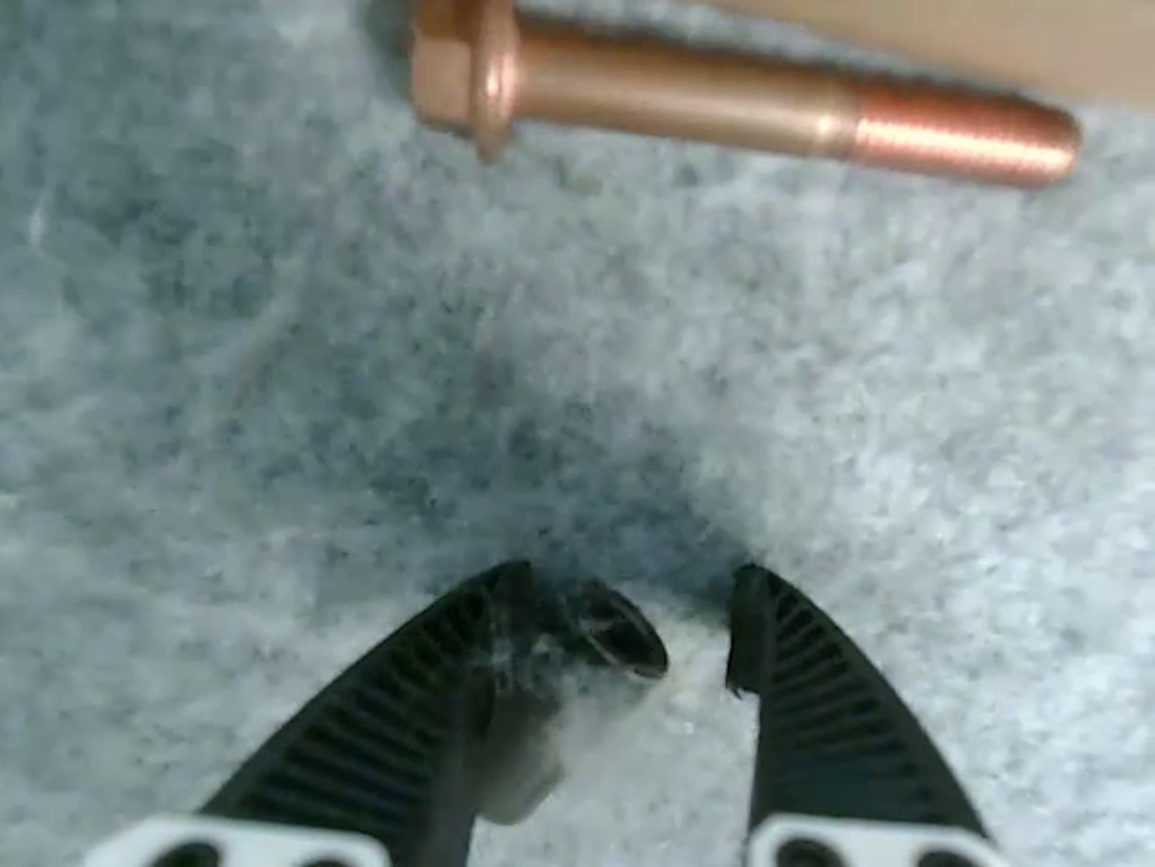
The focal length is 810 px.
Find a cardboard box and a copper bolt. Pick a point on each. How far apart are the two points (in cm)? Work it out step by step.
Cardboard box: pixel (1069, 49), depth ≈ 9.3 cm
Copper bolt: pixel (491, 64), depth ≈ 8.3 cm
Offset in the image plane ≈ 6.5 cm
Depth offset = 9.3 − 8.3 = 1.0 cm
Distance = √(offset in the image plane² + depth offset²) = √(6.5² + 1.0²) = 6.6 cm
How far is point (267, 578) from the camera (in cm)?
12.1
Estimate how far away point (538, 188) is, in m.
0.100
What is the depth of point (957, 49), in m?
0.093
